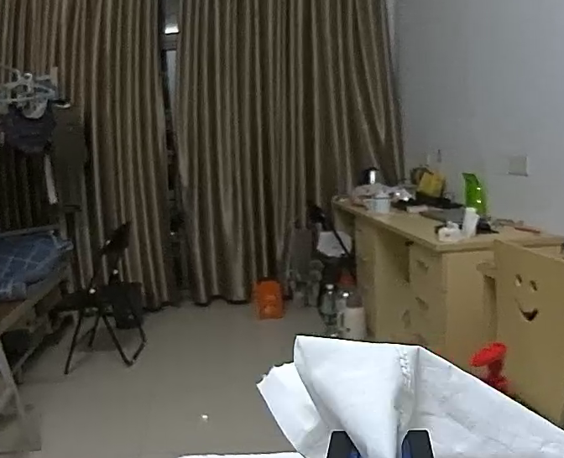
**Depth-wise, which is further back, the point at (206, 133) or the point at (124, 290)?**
the point at (206, 133)

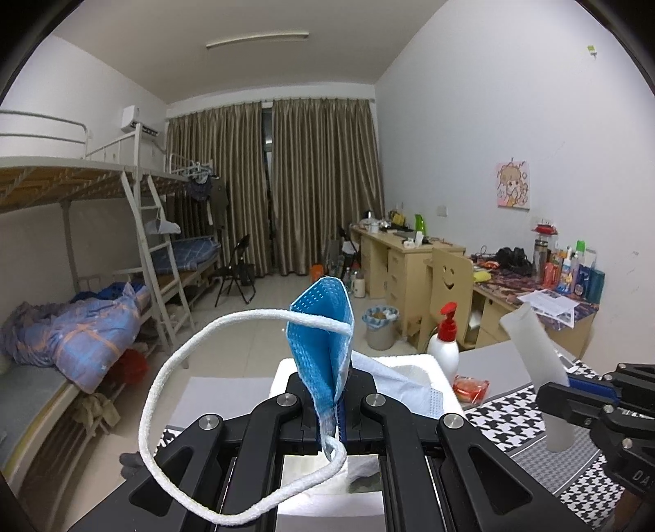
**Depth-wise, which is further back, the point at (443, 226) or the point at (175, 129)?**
the point at (175, 129)

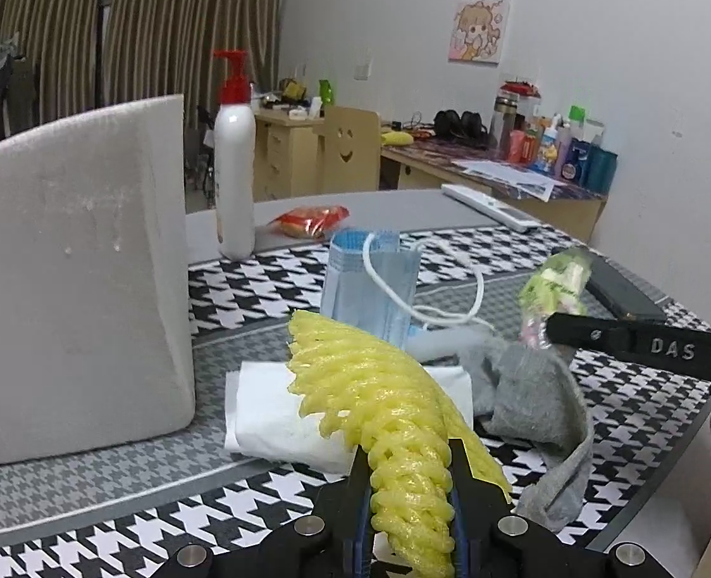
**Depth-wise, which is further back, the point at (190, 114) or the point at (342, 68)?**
the point at (190, 114)

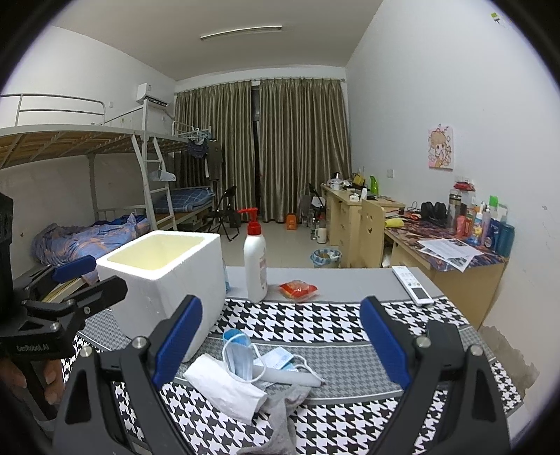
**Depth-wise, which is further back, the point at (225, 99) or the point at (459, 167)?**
the point at (225, 99)

